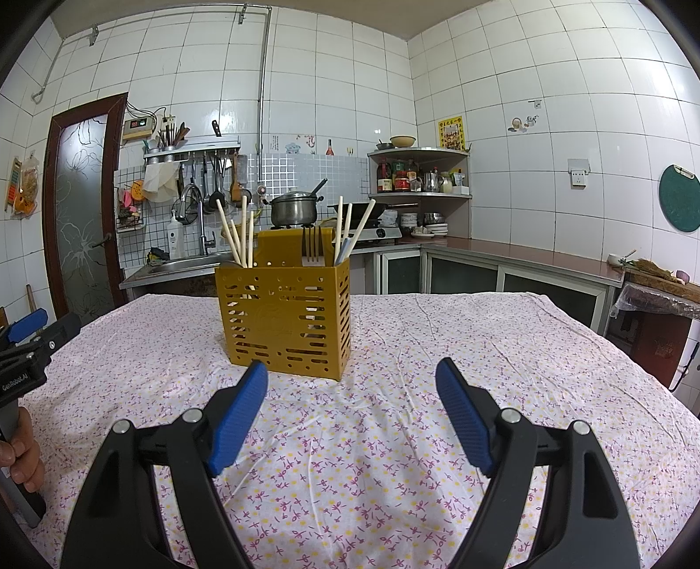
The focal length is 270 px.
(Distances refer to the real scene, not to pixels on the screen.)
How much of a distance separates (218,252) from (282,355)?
1341mm

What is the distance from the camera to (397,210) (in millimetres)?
2007

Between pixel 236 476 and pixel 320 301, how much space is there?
0.623ft

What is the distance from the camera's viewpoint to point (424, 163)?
193.2 cm

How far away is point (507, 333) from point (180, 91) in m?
2.01

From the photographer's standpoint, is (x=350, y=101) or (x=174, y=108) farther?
(x=350, y=101)

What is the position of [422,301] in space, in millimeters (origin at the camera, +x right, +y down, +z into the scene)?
(149, 34, 546)

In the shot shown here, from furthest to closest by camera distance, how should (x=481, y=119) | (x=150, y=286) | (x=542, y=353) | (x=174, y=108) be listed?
(x=481, y=119), (x=174, y=108), (x=150, y=286), (x=542, y=353)

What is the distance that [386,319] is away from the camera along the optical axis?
1.545 feet

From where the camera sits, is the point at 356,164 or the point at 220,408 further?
the point at 356,164

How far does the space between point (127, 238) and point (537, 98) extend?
2685 millimetres

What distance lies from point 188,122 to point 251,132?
1.406 ft

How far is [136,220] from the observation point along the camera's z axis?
1090mm

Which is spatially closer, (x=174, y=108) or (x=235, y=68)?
(x=174, y=108)

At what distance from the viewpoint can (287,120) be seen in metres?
1.55

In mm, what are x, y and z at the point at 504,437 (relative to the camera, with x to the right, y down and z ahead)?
(45, 44, 60)

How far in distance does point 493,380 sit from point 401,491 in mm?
177

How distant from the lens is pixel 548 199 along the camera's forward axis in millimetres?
1265

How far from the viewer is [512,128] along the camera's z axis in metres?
1.34

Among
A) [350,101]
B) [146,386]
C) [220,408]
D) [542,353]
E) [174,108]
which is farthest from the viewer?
[350,101]

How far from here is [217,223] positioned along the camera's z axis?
4.673 feet

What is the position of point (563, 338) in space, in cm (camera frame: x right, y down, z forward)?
(34.4, 8.6, 32.8)

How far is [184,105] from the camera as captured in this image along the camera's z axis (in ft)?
3.88
